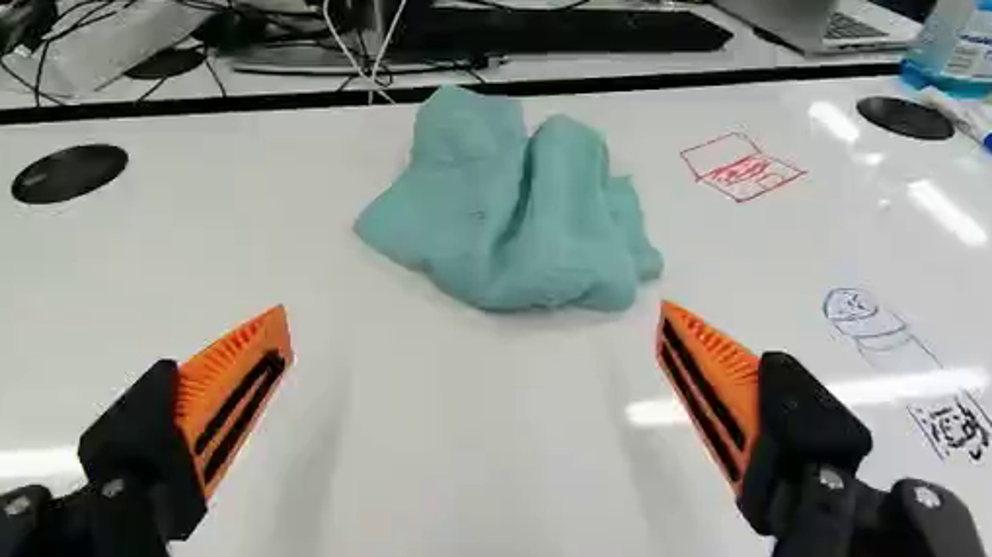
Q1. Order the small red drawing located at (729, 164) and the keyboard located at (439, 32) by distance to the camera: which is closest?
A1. The small red drawing.

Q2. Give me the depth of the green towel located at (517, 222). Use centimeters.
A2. 32.9 centimeters.

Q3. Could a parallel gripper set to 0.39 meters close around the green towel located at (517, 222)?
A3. Yes.

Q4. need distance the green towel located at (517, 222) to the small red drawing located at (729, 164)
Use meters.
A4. 0.236 meters.

